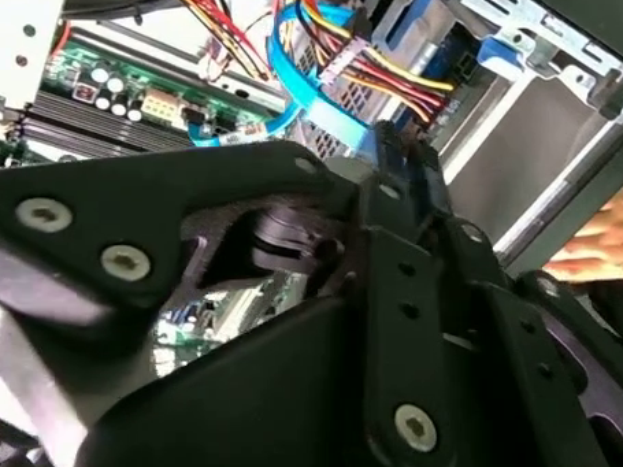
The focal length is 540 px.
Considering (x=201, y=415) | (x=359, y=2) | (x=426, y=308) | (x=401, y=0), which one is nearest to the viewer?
(x=201, y=415)

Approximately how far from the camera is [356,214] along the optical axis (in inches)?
4.52

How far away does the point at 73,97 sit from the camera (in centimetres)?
32.2

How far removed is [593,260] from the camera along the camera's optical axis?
46.9 cm

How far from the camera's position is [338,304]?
0.297 ft

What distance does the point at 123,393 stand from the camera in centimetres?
7.1

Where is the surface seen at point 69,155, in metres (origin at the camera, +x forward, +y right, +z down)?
(0.350, -0.151, -0.049)

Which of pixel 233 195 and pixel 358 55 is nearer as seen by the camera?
pixel 233 195

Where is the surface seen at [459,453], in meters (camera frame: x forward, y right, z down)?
(0.074, 0.020, 0.030)

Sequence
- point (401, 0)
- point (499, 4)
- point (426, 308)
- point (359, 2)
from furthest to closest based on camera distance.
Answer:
1. point (359, 2)
2. point (401, 0)
3. point (499, 4)
4. point (426, 308)

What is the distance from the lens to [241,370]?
7.3 centimetres

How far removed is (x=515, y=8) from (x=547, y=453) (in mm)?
144

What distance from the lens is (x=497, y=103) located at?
0.683ft

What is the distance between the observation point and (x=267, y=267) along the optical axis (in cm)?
11.0

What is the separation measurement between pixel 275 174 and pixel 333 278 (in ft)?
0.076

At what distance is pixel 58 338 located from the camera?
73 mm

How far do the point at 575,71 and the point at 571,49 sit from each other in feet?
0.068

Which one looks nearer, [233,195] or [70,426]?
[70,426]

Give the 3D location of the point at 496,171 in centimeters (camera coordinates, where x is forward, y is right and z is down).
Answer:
(28.6, 10.1, -3.3)

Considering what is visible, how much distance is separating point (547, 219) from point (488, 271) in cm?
13.6

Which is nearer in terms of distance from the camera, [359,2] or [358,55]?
[358,55]

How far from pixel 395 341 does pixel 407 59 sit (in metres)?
0.155

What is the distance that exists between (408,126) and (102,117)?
203mm
